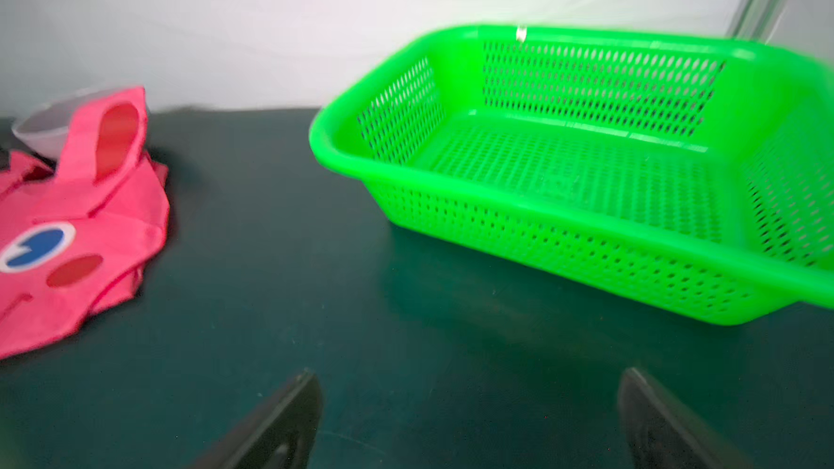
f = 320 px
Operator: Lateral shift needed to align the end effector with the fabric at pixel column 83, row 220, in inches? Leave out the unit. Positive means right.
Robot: -15.1
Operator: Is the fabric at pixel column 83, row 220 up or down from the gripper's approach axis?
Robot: down
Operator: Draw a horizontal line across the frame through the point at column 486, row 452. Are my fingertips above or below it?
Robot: above
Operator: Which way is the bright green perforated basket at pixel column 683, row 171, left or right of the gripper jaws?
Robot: right
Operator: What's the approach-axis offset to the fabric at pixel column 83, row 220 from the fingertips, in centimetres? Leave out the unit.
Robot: 21.7
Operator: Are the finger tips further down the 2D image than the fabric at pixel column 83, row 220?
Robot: yes
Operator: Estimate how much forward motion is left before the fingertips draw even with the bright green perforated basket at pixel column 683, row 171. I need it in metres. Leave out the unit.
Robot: 0.249
